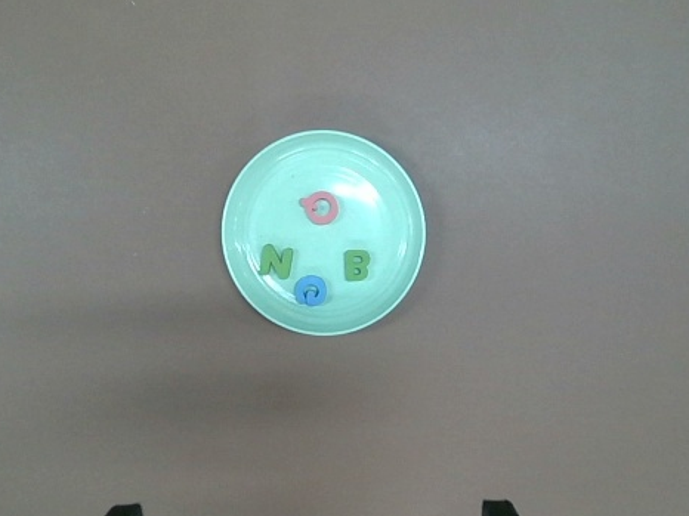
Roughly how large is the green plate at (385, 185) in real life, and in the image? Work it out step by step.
Physical span ≈ 20.0 cm
Edge pixels: (323, 130), (323, 336)
Span in the image = 336 - 130 = 206 px
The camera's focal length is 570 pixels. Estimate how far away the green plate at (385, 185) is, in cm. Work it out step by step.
Distance from the camera = focal length * physical span / span in the image = 570 * 20.0 / 206 = 55.3 cm
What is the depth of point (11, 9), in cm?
55.6
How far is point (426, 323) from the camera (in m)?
0.591
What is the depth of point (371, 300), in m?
0.576
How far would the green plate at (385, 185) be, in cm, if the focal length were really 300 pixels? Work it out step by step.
Distance from the camera = focal length * physical span / span in the image = 300 * 20.0 / 206 = 29.1 cm
